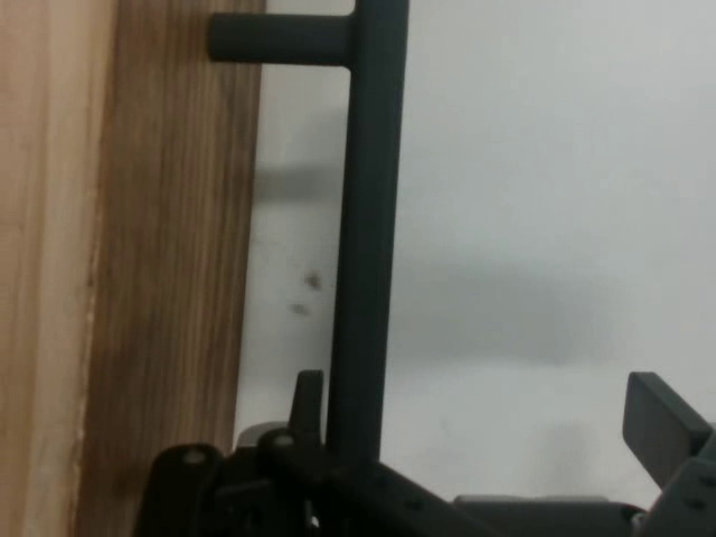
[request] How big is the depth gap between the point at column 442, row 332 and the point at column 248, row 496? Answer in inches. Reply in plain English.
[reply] The difference in camera distance, the point at column 442, row 332 minus the point at column 248, row 496, is 5.3 inches.
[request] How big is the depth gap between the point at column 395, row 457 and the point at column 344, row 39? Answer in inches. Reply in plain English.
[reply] The difference in camera distance, the point at column 395, row 457 minus the point at column 344, row 39, is 3.9 inches.
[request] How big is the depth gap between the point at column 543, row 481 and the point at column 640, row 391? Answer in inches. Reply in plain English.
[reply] The difference in camera distance, the point at column 543, row 481 minus the point at column 640, row 391, is 3.1 inches.
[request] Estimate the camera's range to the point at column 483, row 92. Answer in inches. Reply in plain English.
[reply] The distance between the lens and the point at column 483, row 92 is 10.0 inches.
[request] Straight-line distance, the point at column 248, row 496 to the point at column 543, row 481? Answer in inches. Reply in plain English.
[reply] The vector from the point at column 248, row 496 to the point at column 543, row 481 has a length of 6.1 inches.
